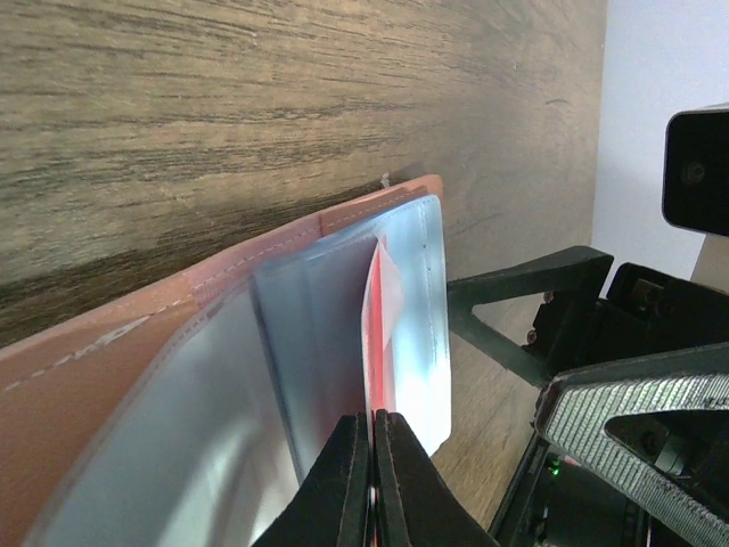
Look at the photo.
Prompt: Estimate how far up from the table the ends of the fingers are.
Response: 2.5 cm

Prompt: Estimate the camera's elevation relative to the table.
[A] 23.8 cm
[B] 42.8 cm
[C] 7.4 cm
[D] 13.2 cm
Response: C

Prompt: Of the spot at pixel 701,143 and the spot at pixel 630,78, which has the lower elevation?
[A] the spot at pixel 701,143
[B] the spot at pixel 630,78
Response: B

